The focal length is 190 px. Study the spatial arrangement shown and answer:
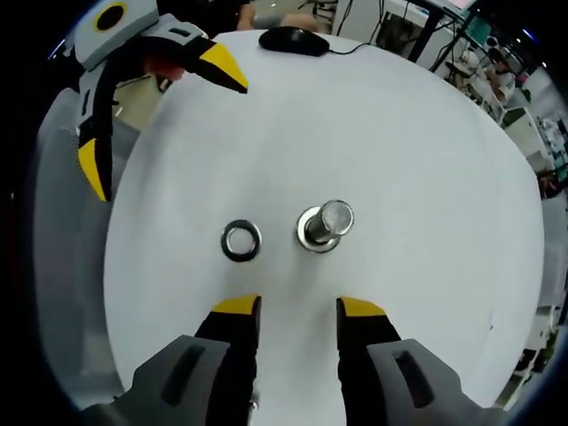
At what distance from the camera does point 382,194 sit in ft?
0.53

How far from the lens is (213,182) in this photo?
162 mm

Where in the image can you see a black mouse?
(293,40)

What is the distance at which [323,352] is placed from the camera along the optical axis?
135mm

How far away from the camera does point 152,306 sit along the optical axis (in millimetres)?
138

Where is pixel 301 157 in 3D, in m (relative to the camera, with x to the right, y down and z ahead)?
(0.010, -0.055, 0.168)

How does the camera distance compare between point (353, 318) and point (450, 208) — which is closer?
point (353, 318)

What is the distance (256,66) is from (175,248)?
0.25 meters

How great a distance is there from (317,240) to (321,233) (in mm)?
28

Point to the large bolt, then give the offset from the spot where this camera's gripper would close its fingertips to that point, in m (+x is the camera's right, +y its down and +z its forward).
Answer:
(327,222), offset (0.013, -0.059, -0.037)

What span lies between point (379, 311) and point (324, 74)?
10.30 inches

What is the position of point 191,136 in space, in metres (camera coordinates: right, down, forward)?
(-0.109, -0.089, 0.173)

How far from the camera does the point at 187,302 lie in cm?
14.1

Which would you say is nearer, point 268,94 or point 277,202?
point 277,202

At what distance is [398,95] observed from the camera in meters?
0.19

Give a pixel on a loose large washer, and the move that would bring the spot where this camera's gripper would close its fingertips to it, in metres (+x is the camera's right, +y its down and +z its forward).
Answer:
(240,240), offset (-0.045, -0.043, 0.027)

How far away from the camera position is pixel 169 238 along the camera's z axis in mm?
152

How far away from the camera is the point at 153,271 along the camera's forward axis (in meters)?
0.14

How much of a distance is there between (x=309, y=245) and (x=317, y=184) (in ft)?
0.18

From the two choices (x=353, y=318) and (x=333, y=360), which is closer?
(x=353, y=318)
